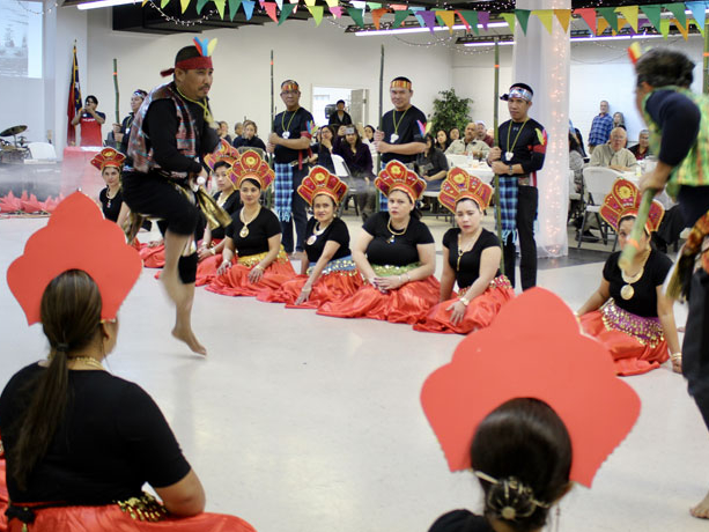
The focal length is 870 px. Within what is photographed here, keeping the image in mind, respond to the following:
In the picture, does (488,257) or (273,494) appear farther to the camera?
(488,257)

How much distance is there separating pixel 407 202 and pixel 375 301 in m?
0.63

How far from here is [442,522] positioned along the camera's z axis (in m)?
1.29

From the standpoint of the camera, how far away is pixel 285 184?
7.62 metres

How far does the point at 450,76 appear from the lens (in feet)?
70.0

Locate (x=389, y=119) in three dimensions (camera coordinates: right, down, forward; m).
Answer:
(0.28, -1.16, 6.88)

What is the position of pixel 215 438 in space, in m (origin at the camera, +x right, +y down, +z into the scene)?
(-0.50, 0.62, 3.15)

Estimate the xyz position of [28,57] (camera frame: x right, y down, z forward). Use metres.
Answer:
(-5.83, -3.74, 15.87)

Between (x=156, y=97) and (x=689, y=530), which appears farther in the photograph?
(x=156, y=97)

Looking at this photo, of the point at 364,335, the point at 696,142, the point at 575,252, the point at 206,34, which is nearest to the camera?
the point at 696,142

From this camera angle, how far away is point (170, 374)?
401 cm

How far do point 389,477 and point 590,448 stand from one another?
1666mm

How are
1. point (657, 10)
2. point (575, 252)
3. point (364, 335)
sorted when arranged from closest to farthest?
point (364, 335)
point (657, 10)
point (575, 252)

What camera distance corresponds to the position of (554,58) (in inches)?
302

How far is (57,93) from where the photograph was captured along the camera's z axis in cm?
1605

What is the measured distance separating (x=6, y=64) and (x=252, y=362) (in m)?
13.3

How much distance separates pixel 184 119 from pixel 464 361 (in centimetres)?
292

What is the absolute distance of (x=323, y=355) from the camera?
4.40 metres

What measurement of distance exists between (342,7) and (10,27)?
30.0 ft

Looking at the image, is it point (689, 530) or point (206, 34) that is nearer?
point (689, 530)

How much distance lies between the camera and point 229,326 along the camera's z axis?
508 cm

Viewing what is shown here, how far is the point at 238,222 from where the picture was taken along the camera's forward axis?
625 centimetres

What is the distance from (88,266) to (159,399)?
1.88 m
